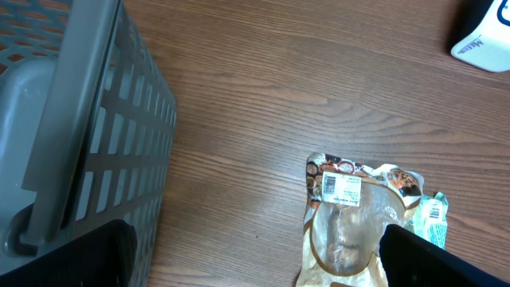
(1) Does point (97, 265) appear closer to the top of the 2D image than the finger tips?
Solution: no
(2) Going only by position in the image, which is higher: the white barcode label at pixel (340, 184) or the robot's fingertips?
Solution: the white barcode label at pixel (340, 184)
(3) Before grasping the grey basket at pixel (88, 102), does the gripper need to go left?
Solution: yes
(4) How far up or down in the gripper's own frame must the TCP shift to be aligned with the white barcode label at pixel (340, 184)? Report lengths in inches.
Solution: 4.9 inches down
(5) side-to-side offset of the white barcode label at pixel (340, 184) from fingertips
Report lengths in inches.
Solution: 4.4 inches to the right
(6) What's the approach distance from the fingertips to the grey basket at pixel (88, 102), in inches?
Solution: 1.2 inches
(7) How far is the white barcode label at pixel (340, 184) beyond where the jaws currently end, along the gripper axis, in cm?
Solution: 21.1 centimetres
